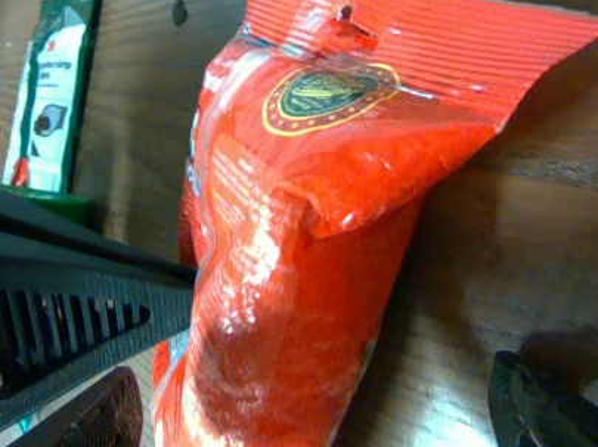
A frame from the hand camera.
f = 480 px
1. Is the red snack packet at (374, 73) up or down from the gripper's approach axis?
up
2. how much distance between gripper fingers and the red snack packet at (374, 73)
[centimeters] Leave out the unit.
7.0
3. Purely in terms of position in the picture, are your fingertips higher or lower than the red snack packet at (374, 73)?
lower
